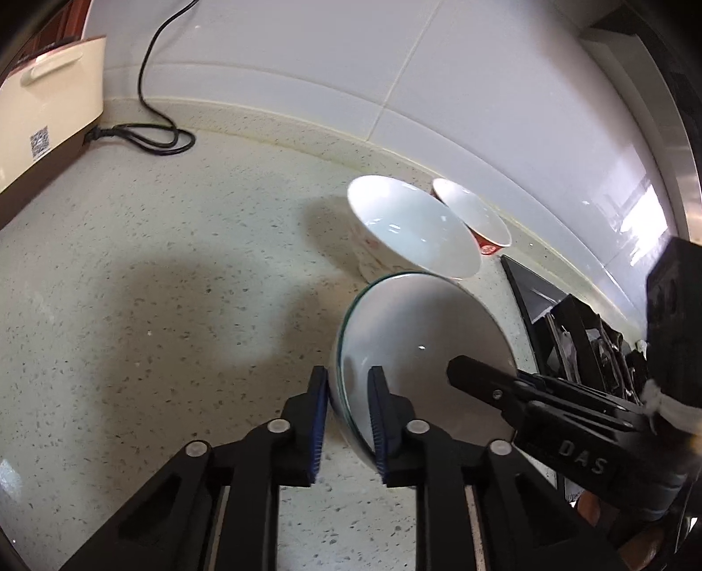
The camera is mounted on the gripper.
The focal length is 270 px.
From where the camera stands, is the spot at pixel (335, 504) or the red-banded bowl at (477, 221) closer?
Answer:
The spot at pixel (335, 504) is closer to the camera.
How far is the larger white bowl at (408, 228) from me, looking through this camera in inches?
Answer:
That's 9.1 inches.
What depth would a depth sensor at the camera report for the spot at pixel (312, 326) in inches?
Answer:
Somewhere near 6.7 inches.
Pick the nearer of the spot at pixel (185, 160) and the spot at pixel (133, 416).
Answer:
I'd say the spot at pixel (133, 416).
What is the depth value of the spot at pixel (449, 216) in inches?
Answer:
Maybe 8.8 inches.
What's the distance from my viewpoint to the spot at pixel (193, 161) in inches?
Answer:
That's 9.3 inches.
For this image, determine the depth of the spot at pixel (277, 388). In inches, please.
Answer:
5.3 inches from the camera.
